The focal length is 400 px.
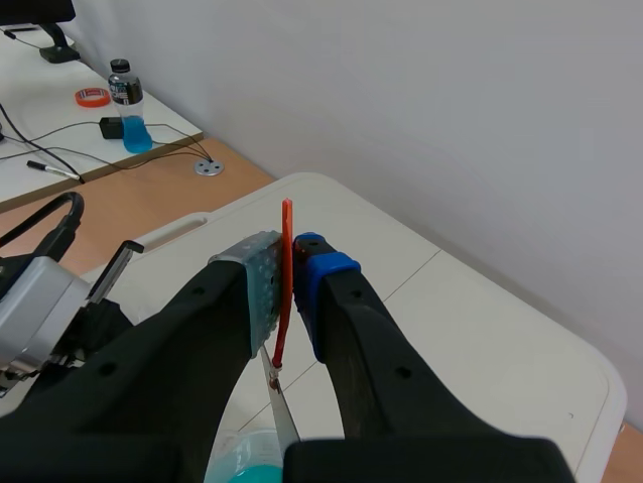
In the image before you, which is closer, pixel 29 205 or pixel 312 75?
pixel 312 75

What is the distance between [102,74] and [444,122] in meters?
1.27

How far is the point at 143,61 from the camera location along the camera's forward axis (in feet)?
3.85

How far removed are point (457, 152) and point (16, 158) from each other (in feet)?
3.22

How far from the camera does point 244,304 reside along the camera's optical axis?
100mm

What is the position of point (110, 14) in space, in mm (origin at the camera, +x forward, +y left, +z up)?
(1172, 634, 681)

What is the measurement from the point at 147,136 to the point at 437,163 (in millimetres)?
749

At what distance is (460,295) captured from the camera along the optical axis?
52.2 centimetres

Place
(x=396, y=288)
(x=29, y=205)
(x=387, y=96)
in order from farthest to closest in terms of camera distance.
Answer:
1. (x=29, y=205)
2. (x=387, y=96)
3. (x=396, y=288)

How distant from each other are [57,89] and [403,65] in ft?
3.56

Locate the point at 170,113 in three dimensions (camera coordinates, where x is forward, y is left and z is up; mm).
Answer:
(1150, 440, 374)

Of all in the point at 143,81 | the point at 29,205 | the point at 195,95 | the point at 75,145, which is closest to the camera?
the point at 29,205

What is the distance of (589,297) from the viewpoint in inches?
23.54

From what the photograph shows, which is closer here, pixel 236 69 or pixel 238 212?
pixel 238 212

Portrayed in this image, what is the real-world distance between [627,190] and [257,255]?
57.1 cm

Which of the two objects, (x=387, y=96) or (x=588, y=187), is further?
(x=387, y=96)

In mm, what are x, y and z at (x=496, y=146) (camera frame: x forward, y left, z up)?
(585, -263, 143)

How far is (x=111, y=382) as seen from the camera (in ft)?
0.20

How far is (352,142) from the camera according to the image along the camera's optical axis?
776 mm

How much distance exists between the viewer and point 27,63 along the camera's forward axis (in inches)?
49.76

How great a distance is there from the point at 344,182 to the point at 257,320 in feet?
2.47

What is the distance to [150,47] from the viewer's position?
3.651 feet

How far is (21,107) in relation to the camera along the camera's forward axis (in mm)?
1078
